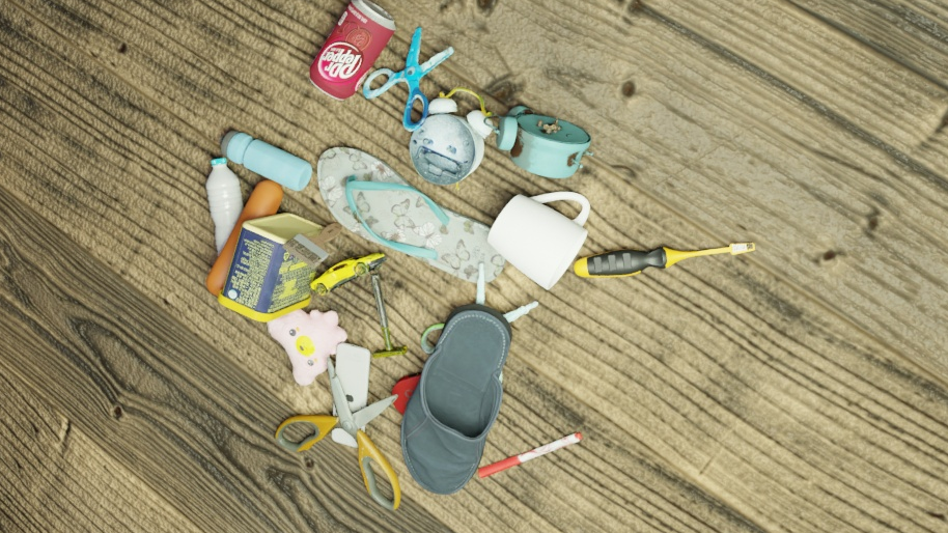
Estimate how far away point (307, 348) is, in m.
1.20
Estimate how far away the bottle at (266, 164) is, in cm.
122.1
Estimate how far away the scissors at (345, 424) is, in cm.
123.3
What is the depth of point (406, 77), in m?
1.12
